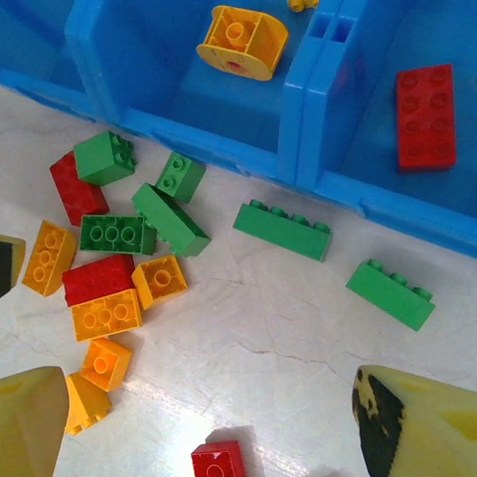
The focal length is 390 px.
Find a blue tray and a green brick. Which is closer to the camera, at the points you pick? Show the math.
Blue tray: at (312, 129), depth: about 20.0 cm
Green brick: at (385, 290), depth: about 23.6 cm
Comparison: 20.0 < 23.6
Answer: blue tray
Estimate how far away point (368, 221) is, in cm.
27.3
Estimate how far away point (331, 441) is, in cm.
26.8
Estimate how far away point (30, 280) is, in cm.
35.6
